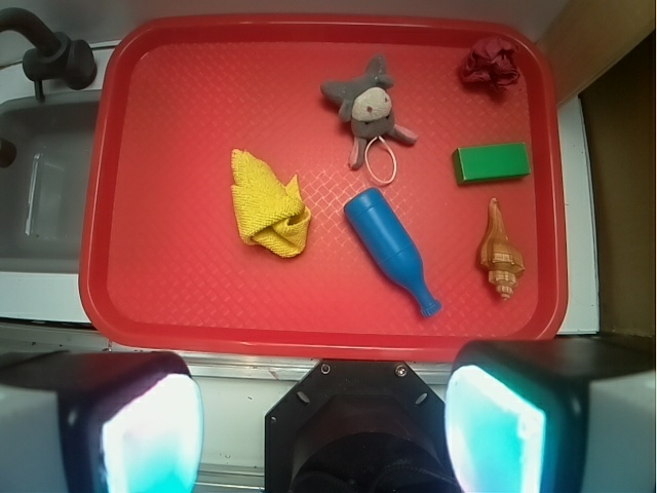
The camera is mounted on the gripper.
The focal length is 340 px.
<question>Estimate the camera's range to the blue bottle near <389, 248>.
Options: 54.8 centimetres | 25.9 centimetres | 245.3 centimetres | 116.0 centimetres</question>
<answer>25.9 centimetres</answer>
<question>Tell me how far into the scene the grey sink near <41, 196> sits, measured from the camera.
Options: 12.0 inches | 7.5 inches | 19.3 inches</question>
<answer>12.0 inches</answer>
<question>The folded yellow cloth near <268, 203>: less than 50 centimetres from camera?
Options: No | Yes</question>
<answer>Yes</answer>
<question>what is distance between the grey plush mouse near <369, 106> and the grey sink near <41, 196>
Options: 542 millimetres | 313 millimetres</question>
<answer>313 millimetres</answer>
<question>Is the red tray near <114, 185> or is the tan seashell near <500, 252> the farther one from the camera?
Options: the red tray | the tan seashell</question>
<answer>the red tray</answer>
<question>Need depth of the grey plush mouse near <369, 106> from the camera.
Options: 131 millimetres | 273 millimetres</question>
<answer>273 millimetres</answer>
